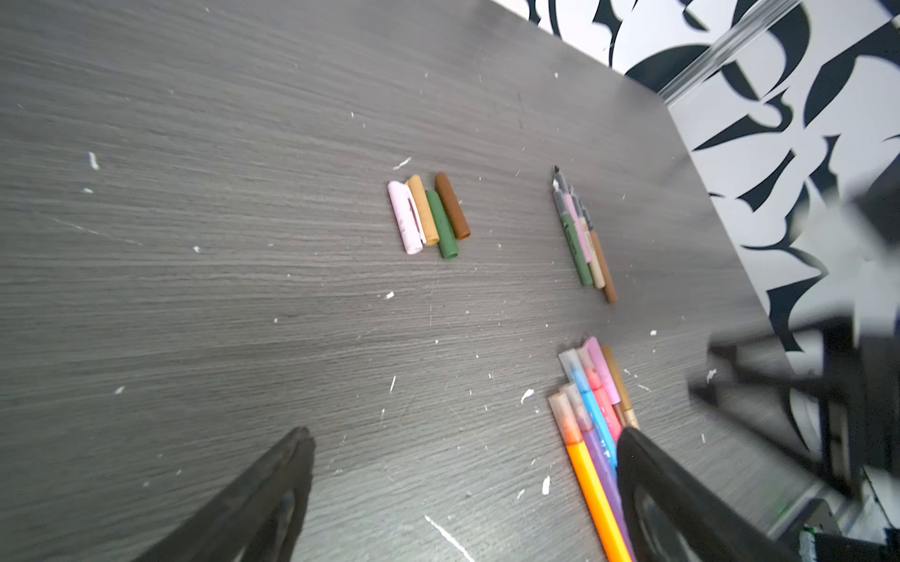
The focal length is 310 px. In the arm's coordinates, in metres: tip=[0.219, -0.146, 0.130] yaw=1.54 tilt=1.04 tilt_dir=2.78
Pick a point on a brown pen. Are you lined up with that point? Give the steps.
Brown pen: pixel (604, 348)
Going straight down, the gripper lands at: (361, 449)
Error right in the picture ≈ 0.224 m
Error up in the picture ≈ 0.080 m
Picture right, in the arm's axes = (cos(yaw), sin(yaw)) = (cos(1.54), sin(1.54)) = (0.031, 1.000)
Picture up, in the arm's axes = (-sin(yaw), cos(yaw)) = (-1.000, 0.031)
Move = error right · picture right + error up · picture up = 0.224 · (0.031, 1.000) + 0.080 · (-1.000, 0.031) = (-0.073, 0.226) m
Target = tip + move = (0.219, -0.146) + (-0.073, 0.226) = (0.146, 0.080) m
Distance to move = √((-0.073)² + 0.226²) = 0.237 m
Lined up (within 0.02 m)? 0.237 ≥ 0.02, so no
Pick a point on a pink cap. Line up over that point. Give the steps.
Pink cap: pixel (398, 190)
Going straight down, the gripper lands at: (361, 449)
Error right in the picture ≈ 0.003 m
Error up in the picture ≈ 0.175 m
Picture right, in the arm's axes = (cos(yaw), sin(yaw)) = (cos(1.54), sin(1.54)) = (0.031, 1.000)
Picture up, in the arm's axes = (-sin(yaw), cos(yaw)) = (-1.000, 0.031)
Move = error right · picture right + error up · picture up = 0.003 · (0.031, 1.000) + 0.175 · (-1.000, 0.031) = (-0.175, 0.008) m
Target = tip + move = (0.219, -0.146) + (-0.175, 0.008) = (0.044, -0.138) m
Distance to move = √((-0.175)² + 0.008²) = 0.175 m
Lined up to begin with (within 0.02 m)? 0.175 ≥ 0.02, so no
